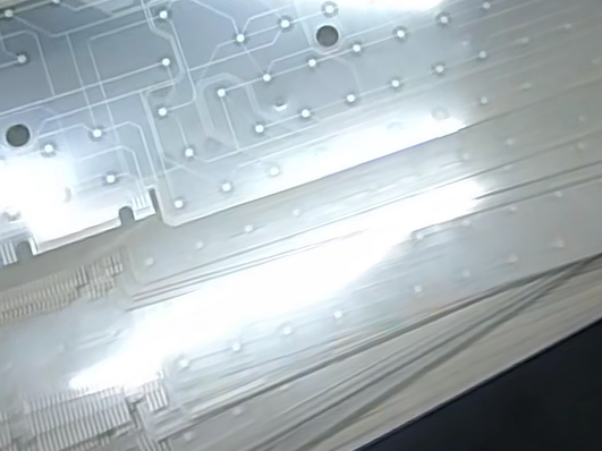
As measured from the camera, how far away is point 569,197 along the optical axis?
27.4 centimetres

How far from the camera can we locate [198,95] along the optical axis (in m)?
0.28

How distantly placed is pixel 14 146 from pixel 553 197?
20.5 centimetres

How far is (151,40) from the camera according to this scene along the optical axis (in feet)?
0.93

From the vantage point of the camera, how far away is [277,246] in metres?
0.27

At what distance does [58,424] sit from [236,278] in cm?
7.8

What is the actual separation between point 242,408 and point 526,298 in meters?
0.11

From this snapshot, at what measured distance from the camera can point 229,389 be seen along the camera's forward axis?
26.4 cm

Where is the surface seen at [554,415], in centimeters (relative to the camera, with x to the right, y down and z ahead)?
(9.7, 7.1, 28.5)

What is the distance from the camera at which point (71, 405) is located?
266 mm

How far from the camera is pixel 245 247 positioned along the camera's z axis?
27.2 centimetres

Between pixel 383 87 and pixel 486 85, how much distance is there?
0.135ft

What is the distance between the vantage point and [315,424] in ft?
0.88

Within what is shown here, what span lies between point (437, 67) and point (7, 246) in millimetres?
177

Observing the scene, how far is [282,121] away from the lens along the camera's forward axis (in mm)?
281

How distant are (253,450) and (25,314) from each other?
0.10m

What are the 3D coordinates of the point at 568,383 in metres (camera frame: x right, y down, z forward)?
(0.104, 0.060, 0.287)

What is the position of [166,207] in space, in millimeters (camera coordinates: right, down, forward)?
(-50, -8, 277)
